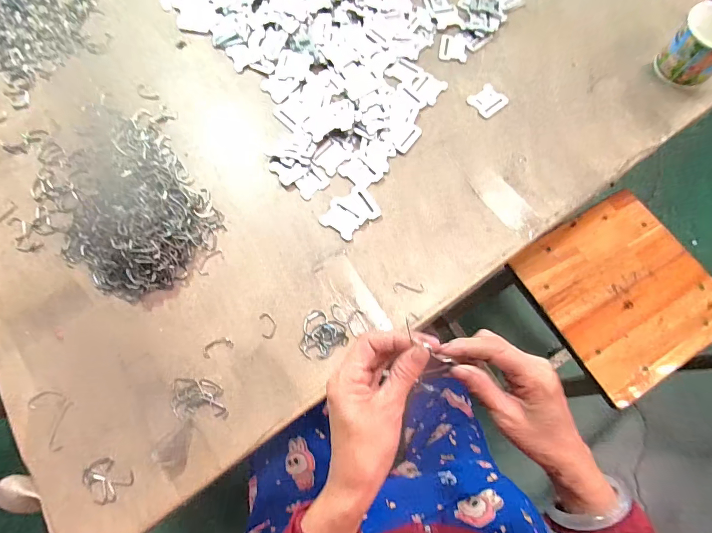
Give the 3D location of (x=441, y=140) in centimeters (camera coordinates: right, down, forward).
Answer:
(12.6, -18.5, 53.0)

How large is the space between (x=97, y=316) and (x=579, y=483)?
52.3 centimetres

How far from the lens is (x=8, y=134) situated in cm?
53.1

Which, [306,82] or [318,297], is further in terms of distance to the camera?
[306,82]

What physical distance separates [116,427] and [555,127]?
69.7 cm

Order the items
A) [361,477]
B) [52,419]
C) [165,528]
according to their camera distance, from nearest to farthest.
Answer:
1. [361,477]
2. [52,419]
3. [165,528]

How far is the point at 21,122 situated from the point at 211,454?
559mm

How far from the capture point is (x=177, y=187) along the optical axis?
495mm

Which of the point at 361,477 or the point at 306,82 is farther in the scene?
the point at 306,82

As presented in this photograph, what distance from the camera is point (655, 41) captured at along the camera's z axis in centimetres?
58.0

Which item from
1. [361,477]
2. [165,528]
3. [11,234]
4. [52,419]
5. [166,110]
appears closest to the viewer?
[361,477]

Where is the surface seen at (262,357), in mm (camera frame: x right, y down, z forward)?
(-111, 108, 429)

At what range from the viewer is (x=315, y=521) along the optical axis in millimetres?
262

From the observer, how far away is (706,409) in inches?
41.71

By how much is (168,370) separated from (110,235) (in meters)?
0.171

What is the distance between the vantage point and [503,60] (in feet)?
1.914

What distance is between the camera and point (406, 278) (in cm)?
46.3

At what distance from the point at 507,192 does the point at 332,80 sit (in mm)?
314

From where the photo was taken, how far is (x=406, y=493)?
18.93 inches

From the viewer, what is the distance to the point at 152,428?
401mm

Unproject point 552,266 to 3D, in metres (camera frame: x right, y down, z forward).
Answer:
(0.347, 0.000, 0.637)

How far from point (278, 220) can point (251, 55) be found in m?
0.294

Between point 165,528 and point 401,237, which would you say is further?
point 165,528
